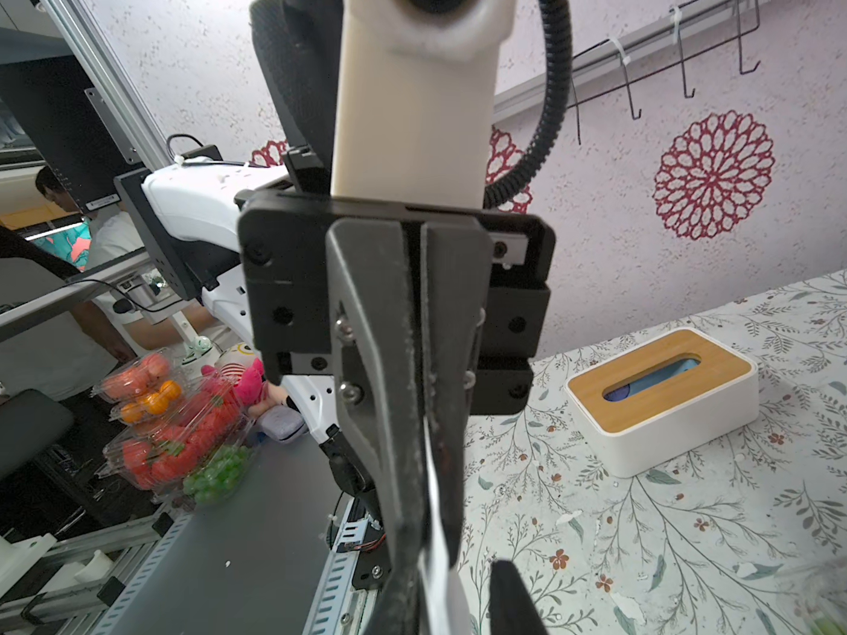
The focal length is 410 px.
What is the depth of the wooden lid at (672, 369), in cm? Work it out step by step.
Actual size ≈ 17.1 cm
Edges: (586, 409), (722, 347)
Apparent size = √((722 - 586)² + (409 - 347)²) = 149 px
Distance from the camera = focal length × actual size / apparent size = 410 × 17.1 / 149 = 47.1 cm
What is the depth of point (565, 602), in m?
0.37
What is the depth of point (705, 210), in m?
0.64
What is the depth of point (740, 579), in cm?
32.9
